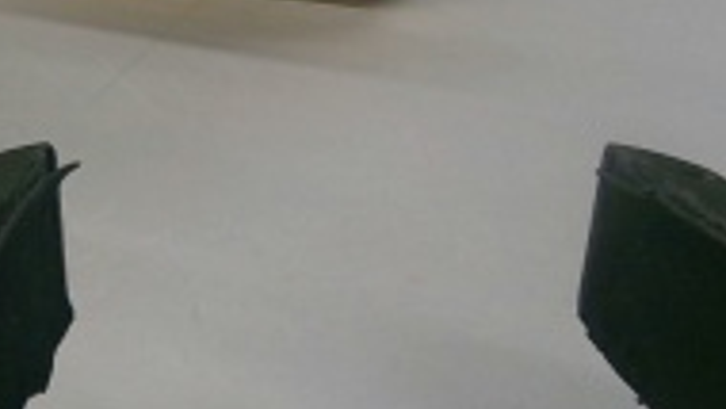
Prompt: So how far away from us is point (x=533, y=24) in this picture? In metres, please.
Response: About 0.267 metres.

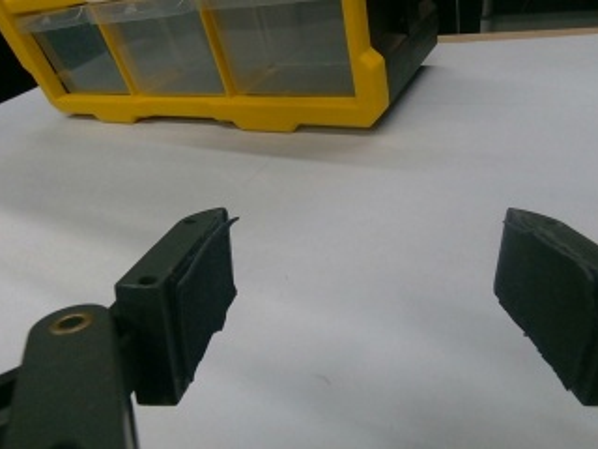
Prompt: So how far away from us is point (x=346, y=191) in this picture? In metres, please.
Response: About 0.243 metres.

